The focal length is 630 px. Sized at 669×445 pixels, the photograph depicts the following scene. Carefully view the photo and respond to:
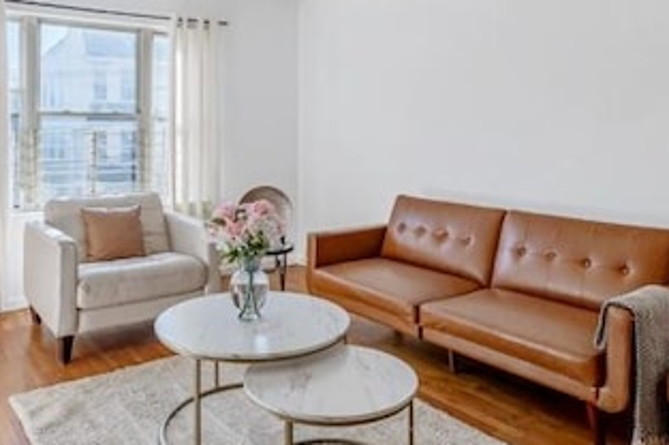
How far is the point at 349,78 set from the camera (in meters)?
5.12

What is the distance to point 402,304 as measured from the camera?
3.40 metres

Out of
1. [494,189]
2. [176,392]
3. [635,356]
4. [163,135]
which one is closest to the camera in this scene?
[635,356]

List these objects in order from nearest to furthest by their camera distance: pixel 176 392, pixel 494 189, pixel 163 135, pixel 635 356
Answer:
pixel 635 356 < pixel 176 392 < pixel 494 189 < pixel 163 135

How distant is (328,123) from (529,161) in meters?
2.05

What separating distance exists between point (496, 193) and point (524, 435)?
163 centimetres

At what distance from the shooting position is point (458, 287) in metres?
3.60

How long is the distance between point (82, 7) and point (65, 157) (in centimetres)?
111

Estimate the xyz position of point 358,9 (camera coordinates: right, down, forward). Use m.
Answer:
(0.19, -1.74, 4.94)

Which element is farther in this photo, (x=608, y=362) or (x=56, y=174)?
(x=56, y=174)

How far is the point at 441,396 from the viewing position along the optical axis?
3202mm

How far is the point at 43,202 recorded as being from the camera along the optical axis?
4496 mm

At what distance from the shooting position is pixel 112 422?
2.85 metres

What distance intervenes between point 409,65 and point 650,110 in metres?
1.79

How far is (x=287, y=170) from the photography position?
5.72 meters

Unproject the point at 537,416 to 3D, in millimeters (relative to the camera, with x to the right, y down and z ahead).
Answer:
(906, 844, 3034)

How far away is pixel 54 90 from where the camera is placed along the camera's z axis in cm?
447

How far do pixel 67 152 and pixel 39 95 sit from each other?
1.52 feet

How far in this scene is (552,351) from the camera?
274 centimetres

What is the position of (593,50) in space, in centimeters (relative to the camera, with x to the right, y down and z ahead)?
(142, -96, 343)

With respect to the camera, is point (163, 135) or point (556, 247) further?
point (163, 135)

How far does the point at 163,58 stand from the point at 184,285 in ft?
6.67

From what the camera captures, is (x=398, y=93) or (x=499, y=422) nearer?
(x=499, y=422)
